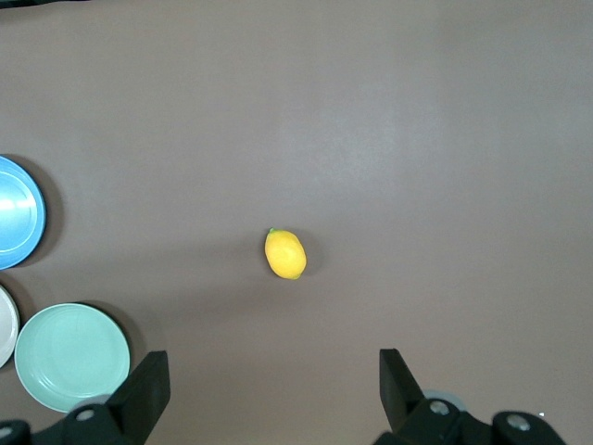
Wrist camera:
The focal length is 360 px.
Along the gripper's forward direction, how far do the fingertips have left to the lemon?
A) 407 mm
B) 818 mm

A

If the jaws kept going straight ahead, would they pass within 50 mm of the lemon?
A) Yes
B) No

A

